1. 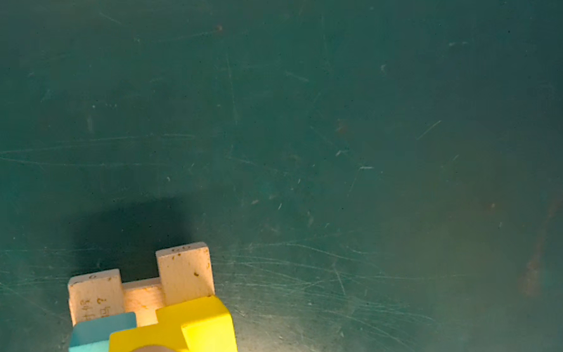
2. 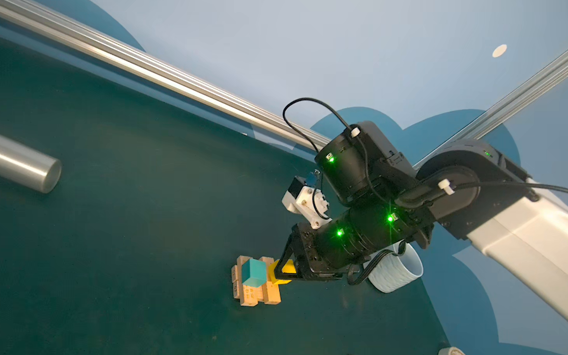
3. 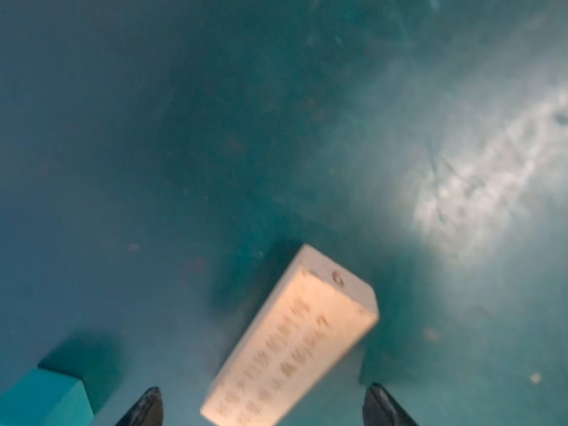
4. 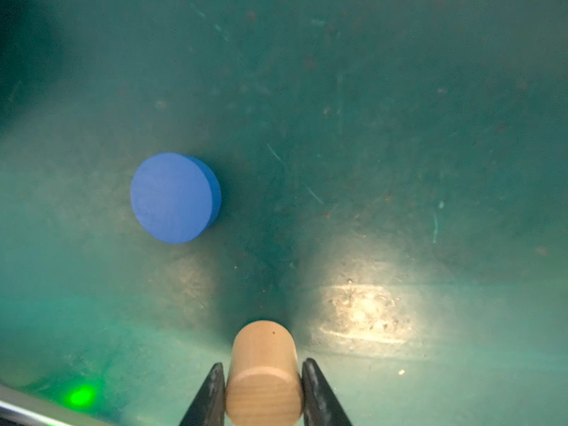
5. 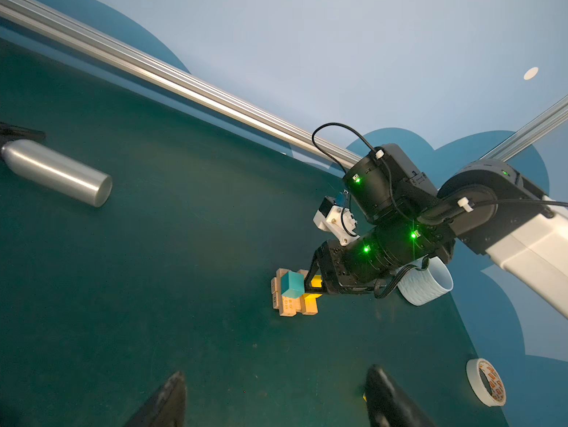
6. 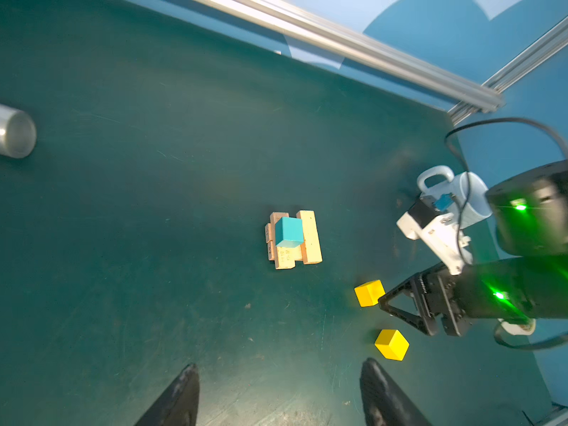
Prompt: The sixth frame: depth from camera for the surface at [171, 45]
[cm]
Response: 40.6 cm

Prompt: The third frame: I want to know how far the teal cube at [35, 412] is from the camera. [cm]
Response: 11.1 cm

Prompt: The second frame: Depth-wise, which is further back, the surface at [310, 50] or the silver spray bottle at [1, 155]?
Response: the surface at [310, 50]

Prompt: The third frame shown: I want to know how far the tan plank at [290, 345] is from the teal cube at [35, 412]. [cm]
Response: 12.8 cm

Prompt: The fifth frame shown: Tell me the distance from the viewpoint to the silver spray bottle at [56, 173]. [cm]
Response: 30.6 cm

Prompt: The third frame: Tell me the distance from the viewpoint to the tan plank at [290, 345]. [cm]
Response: 8.0 cm

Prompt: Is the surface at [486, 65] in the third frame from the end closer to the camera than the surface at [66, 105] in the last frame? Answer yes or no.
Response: yes

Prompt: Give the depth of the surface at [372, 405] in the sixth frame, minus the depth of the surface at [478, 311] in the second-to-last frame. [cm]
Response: -61.7 cm

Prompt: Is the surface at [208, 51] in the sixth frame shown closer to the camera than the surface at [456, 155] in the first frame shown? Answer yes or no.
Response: no

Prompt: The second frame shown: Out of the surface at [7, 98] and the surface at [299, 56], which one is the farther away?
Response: the surface at [299, 56]

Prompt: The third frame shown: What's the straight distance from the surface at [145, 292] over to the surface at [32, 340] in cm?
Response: 8.3 cm

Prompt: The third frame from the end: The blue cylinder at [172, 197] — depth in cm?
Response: 8.0 cm

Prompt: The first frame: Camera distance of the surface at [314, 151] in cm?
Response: 24.9 cm

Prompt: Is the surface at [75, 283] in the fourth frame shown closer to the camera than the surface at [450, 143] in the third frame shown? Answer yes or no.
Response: no

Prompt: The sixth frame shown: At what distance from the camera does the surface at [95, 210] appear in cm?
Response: 27.5 cm

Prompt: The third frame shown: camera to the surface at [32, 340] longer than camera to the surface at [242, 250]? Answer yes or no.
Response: yes

